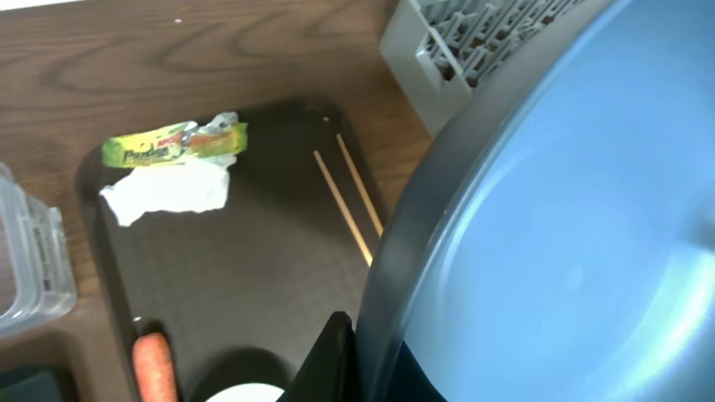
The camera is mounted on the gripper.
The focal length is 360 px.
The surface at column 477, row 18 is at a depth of 53.7 cm.
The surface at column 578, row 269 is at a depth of 14.7 cm.
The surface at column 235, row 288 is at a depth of 38.1 cm.
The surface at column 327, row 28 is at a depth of 51.2 cm.
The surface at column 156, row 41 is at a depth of 44.5 cm.
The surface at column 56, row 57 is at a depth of 41.1 cm.
